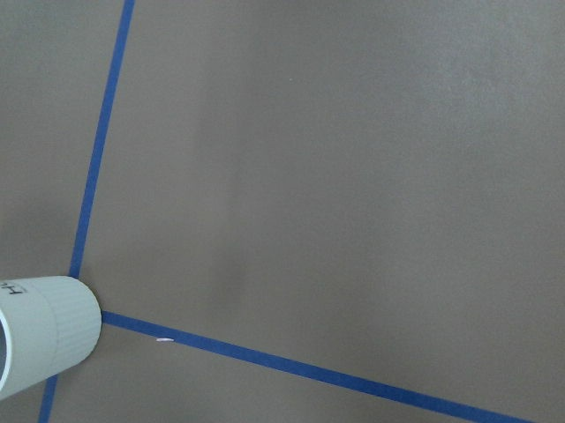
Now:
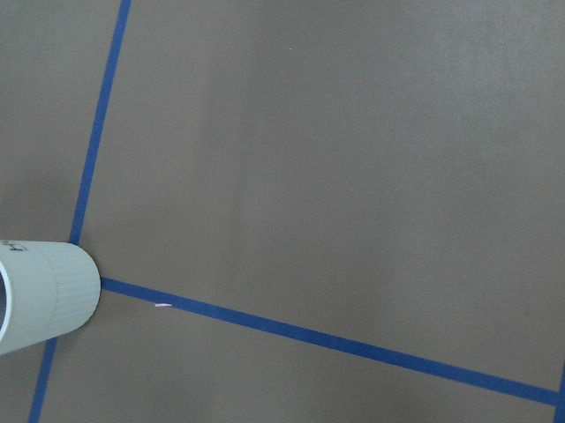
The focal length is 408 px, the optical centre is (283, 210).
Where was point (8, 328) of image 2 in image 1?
[9, 375]
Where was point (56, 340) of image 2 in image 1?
[56, 377]
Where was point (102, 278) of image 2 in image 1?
[103, 311]
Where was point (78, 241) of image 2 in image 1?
[78, 274]
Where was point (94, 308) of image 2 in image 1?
[95, 343]
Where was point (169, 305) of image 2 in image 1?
[171, 340]
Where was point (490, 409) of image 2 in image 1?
out of view
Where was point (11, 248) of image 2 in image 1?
[11, 291]
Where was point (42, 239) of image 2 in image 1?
[42, 272]
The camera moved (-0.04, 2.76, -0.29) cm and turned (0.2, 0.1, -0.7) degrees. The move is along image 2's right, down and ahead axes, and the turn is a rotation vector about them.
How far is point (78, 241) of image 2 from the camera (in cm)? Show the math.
Same point in image 1: (78, 274)
Lens distortion: small
Without the rotation = (78, 274) rotated by (-0.2, -0.1, 0.7) degrees = (76, 273)
Disparity in y = 273 − 241 = 32 px
Pixels from centre = 273 − 210 = 63 px
Depth = (focal length × move down − pixels from centre × move ahead) / disparity = (408 × 2.76 − 63 × (-0.29)) / 32 = (1126.08 − (-18.27)) / 32 = 1144.35 / 32 = 35.8 cm
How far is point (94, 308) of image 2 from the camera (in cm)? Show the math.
Same point in image 1: (95, 343)
Lens distortion: small
Without the rotation = (95, 343) rotated by (-0.2, -0.1, 0.7) degrees = (92, 342)
Disparity in y = 342 − 308 = 34 px
Pixels from centre = 342 − 210 = 132 px
Depth = (focal length × move down − pixels from centre × move ahead) / disparity = (408 × 2.76 − 132 × (-0.29)) / 34 = (1126.08 − (-38.28)) / 34 = 1164.36 / 34 = 34.2 cm
